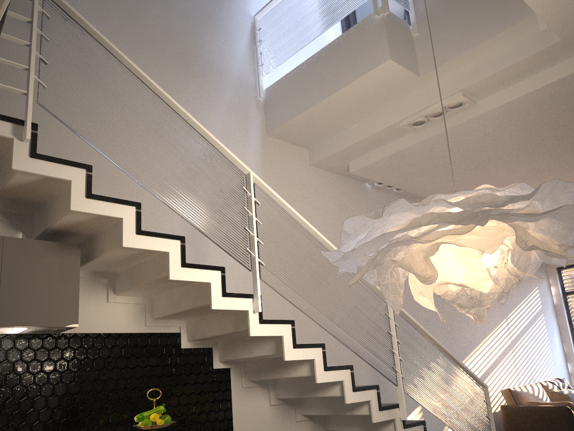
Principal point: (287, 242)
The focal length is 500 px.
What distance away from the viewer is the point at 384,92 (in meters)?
4.55

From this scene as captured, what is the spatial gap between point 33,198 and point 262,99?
9.37ft

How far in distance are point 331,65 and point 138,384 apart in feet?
10.4

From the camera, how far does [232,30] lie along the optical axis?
5.21 metres

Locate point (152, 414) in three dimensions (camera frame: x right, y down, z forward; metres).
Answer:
(-0.87, 1.11, 3.22)

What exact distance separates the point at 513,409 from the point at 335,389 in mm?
3875

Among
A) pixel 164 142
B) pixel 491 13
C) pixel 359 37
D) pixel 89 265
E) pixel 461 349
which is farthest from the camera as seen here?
pixel 461 349

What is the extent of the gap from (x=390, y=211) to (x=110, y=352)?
2518 millimetres

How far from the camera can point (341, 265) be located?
2174 mm

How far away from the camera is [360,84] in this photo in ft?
14.4

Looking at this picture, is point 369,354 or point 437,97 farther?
point 437,97

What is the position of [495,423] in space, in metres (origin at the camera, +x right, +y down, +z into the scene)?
(2.90, 2.51, 6.89)

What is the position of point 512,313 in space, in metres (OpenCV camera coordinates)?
(3.69, 1.15, 8.11)

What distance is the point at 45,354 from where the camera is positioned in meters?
3.21

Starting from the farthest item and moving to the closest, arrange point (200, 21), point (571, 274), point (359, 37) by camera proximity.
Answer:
point (571, 274) > point (200, 21) > point (359, 37)

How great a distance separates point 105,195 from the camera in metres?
3.79

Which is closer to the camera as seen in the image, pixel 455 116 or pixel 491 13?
pixel 491 13

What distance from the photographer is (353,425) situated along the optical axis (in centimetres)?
445

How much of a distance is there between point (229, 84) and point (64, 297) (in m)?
2.84

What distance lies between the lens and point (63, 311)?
119 inches

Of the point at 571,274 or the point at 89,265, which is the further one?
the point at 571,274

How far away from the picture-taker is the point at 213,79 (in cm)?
485

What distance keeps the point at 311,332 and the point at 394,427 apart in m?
1.21
